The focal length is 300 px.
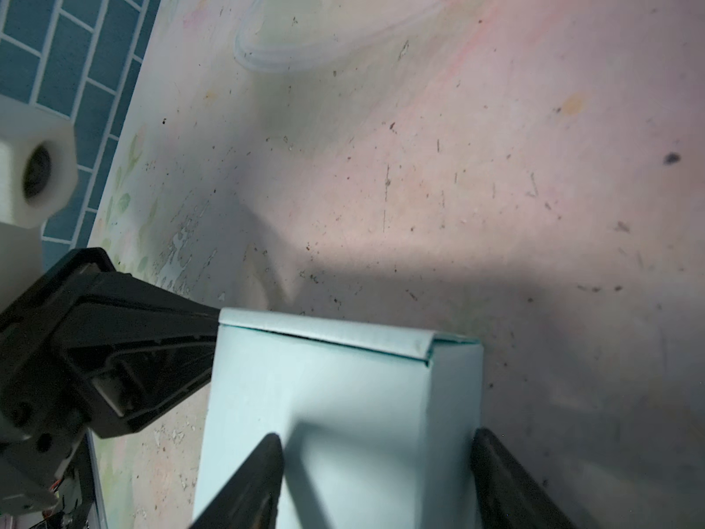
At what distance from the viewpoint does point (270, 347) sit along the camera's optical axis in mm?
106

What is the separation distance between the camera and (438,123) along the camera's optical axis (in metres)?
0.13

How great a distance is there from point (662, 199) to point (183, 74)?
423 millimetres

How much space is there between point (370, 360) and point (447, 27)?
0.14 meters

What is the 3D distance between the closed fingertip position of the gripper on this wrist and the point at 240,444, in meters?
0.05

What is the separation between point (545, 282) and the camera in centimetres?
9.3

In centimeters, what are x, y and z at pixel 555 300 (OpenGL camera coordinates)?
(6.5, -1.1, -9.0)

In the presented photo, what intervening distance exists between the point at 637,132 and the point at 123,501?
0.42m

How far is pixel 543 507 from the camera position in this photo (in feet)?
0.20

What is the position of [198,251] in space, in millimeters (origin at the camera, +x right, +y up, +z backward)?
(-126, 9, -256)

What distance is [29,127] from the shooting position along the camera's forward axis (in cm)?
10.3

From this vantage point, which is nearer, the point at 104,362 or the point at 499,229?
the point at 499,229

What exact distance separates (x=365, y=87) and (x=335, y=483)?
16.6cm

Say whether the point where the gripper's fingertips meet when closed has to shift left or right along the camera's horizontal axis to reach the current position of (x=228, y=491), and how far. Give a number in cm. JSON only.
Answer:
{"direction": "left", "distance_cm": 3.5}

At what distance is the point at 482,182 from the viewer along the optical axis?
0.11 metres

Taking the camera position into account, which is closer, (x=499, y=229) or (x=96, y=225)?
(x=499, y=229)

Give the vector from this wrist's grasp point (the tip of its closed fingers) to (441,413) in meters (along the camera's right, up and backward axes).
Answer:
(0.017, 0.019, 0.019)

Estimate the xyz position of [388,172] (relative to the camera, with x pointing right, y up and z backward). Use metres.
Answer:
(0.018, 0.040, -0.142)

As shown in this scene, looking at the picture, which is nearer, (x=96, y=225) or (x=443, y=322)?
(x=443, y=322)

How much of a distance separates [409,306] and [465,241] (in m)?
0.03

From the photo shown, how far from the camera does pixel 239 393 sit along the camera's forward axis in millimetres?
113

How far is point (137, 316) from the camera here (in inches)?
5.52

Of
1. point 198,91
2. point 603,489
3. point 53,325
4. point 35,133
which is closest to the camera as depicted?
point 603,489

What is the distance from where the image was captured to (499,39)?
0.386 ft

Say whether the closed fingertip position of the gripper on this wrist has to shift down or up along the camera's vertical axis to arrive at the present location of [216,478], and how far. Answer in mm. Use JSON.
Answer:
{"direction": "down", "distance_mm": 22}

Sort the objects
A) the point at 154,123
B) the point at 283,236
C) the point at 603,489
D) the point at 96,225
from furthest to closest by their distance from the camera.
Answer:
the point at 96,225, the point at 154,123, the point at 283,236, the point at 603,489
